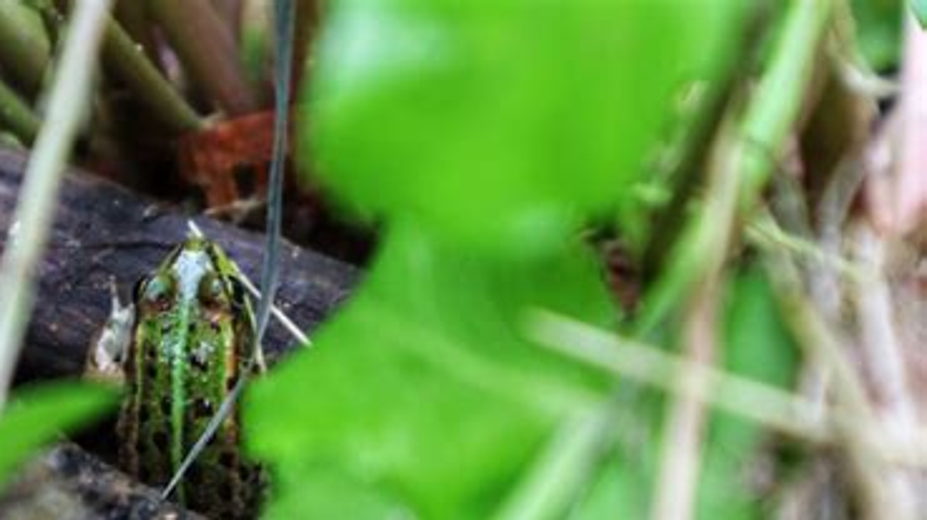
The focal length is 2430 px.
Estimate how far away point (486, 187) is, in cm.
35.4
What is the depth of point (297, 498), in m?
0.393
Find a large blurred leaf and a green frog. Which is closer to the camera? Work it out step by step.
Large blurred leaf: at (435, 378), depth ≈ 38.5 cm
Green frog: at (184, 378), depth ≈ 64.9 cm
Comparison: 38.5 < 64.9
Closer to the camera: large blurred leaf
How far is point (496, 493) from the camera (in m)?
0.388
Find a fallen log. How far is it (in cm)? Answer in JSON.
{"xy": [84, 234], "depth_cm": 58.9}
